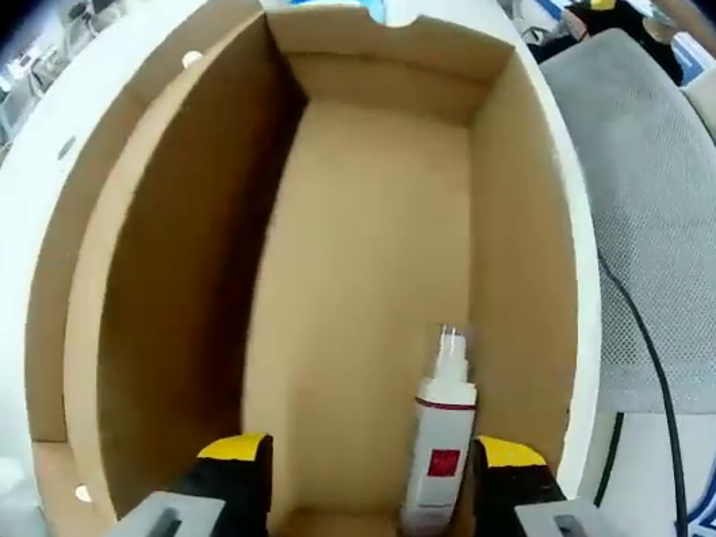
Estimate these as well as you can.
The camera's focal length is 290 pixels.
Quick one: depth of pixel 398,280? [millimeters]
Approx. 159 millimeters.
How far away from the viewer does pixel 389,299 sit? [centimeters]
Approx. 15.6 centimeters.
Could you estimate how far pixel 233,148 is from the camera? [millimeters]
Approx. 133 millimeters.
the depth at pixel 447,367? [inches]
Approx. 4.9 inches.
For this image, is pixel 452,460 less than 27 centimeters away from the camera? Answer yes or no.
Yes.
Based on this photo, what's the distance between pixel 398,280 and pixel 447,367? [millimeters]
Approx. 56 millimeters.
